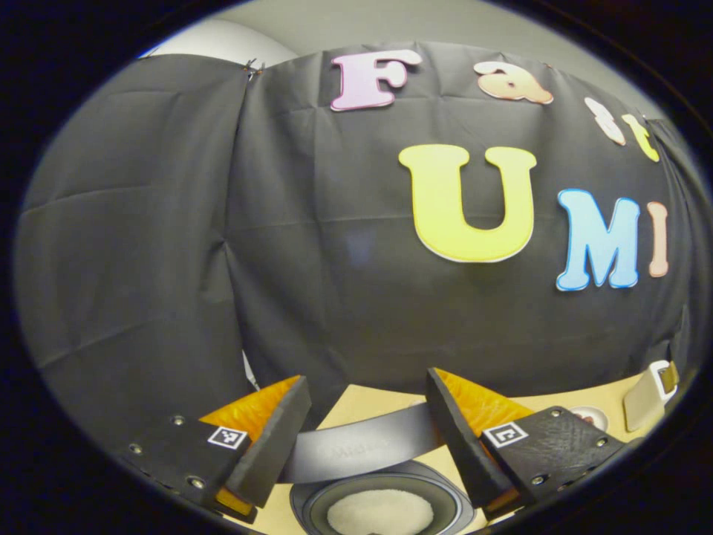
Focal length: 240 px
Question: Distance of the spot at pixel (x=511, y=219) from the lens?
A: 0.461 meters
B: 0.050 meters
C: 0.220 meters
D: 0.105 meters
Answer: A

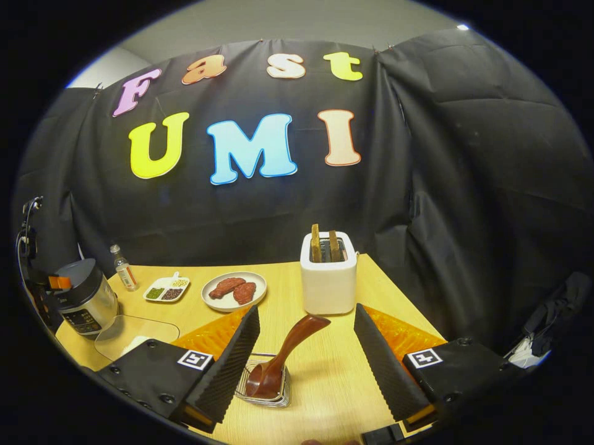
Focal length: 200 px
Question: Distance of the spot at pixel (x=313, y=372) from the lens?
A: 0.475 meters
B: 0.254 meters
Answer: B

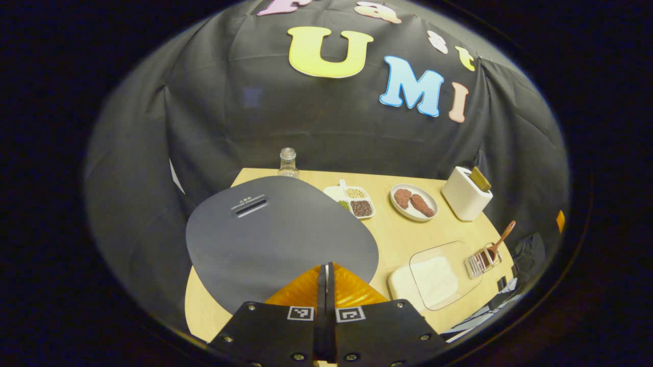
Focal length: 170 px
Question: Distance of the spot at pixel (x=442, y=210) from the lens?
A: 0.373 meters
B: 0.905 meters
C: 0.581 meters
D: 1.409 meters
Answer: C

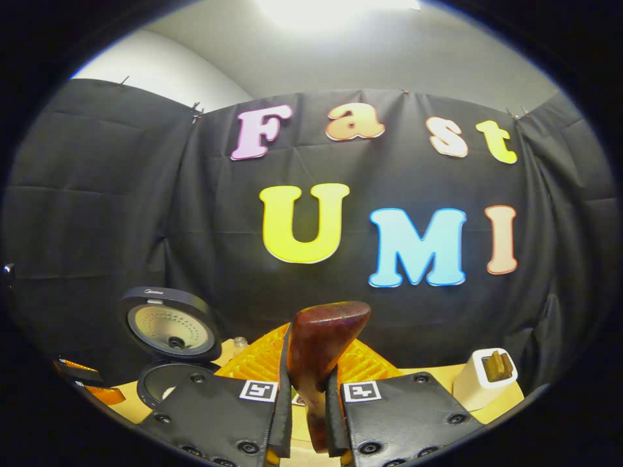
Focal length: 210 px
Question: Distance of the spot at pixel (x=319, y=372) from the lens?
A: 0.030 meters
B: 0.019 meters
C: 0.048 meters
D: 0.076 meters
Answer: D

